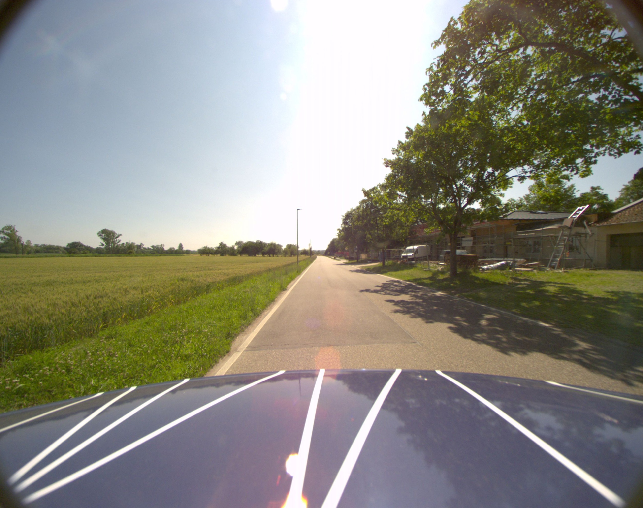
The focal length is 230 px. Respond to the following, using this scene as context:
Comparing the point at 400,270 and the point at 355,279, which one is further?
the point at 400,270

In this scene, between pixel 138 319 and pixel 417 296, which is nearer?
pixel 138 319

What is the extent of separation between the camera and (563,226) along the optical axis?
18.0 metres

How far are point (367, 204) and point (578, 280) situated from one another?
16.9 meters

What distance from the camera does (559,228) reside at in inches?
780

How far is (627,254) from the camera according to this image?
17251 millimetres

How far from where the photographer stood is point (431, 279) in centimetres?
1287

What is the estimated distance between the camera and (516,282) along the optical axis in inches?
424

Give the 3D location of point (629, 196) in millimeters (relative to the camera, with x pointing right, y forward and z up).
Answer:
(54433, 40031, 10698)

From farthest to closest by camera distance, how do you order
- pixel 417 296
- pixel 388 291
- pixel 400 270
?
pixel 400 270
pixel 388 291
pixel 417 296

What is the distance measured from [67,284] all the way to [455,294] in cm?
1591

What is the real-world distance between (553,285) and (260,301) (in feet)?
40.6

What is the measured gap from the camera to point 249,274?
1392 cm

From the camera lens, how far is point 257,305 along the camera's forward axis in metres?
6.49

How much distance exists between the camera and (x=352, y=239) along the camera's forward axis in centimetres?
4043

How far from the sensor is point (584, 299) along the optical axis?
24.4ft

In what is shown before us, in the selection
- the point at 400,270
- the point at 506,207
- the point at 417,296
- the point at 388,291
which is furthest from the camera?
the point at 400,270

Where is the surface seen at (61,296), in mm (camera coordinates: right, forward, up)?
(-8181, 7069, -1240)

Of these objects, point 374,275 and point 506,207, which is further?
point 374,275

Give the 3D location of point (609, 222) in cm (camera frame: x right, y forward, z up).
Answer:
(2006, 1578, 240)

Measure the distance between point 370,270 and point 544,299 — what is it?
14.2 m

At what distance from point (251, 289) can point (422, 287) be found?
8.02 m

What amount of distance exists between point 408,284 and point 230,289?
9.11 meters
